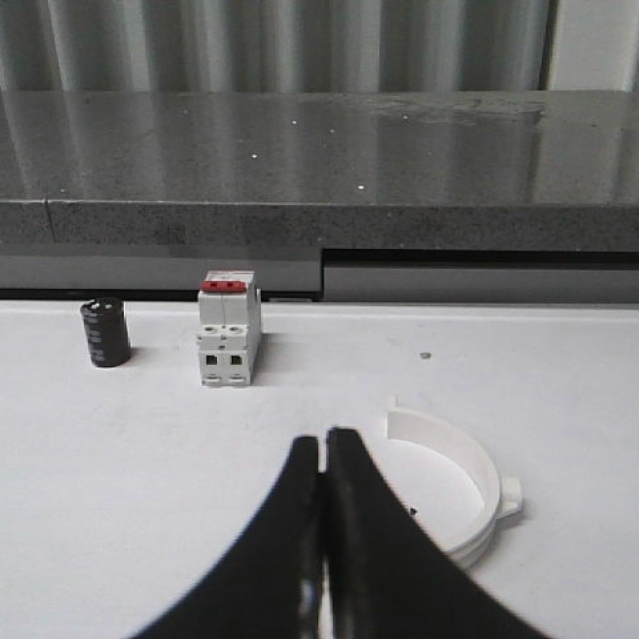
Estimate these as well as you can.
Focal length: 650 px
[request] What translation vector, in cm, points from the camera to the black cylinder? Axes: x right, y forward, z up.
[reply] (-16.0, 48.4, -2.1)
[request] Relative to the camera, where is the white breaker? Axes are x right, y forward, z up; units are cm.
[reply] (-6.5, 46.0, -2.3)
